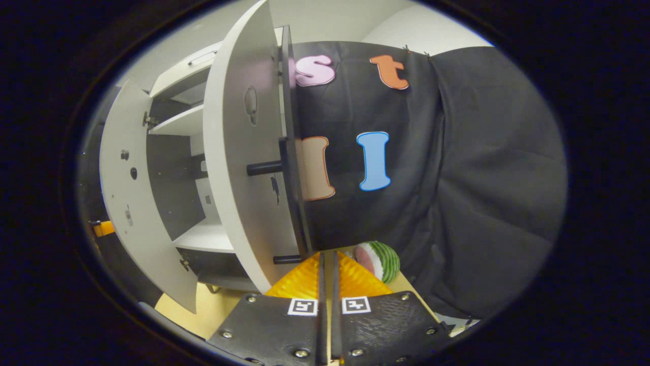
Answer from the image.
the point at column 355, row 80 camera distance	19.7 inches
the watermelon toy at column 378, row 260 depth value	15.8 inches
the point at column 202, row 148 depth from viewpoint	17.6 inches
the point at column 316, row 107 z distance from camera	20.2 inches
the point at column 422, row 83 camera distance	18.2 inches
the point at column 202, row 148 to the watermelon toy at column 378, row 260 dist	27.8 inches
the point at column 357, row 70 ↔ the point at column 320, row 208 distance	25.0 inches
